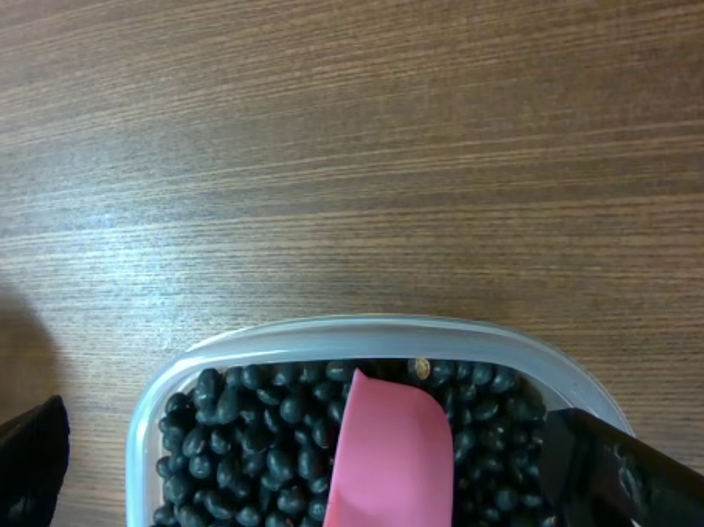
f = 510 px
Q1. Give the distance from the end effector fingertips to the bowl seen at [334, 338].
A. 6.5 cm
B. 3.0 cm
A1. A

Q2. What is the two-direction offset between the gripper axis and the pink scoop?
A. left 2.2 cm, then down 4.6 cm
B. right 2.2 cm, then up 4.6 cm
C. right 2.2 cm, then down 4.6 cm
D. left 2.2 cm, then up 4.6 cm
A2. C

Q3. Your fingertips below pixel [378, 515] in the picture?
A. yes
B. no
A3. B

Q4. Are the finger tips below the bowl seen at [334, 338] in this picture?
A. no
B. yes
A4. B

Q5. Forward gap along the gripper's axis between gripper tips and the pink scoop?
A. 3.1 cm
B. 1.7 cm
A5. A

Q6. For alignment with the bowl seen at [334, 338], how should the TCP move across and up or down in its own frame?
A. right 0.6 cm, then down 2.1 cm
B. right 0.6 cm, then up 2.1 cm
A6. A

